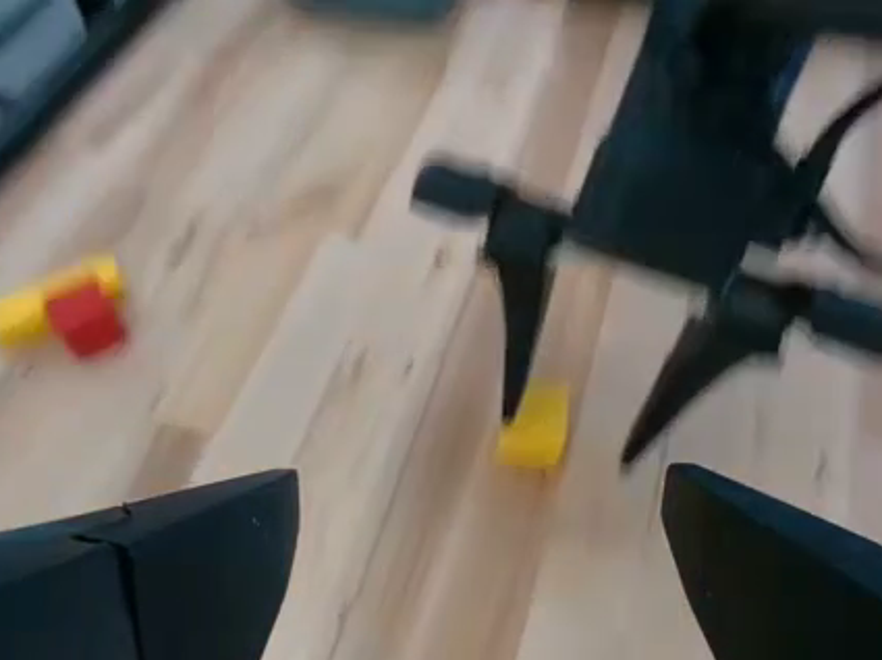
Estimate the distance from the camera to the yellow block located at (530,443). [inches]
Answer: 12.5 inches.
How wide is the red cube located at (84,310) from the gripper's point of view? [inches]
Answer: 1.2 inches.
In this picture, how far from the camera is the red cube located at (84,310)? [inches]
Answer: 14.0 inches.
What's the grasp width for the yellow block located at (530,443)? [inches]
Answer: 1.1 inches.
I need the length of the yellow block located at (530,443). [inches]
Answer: 1.6 inches.
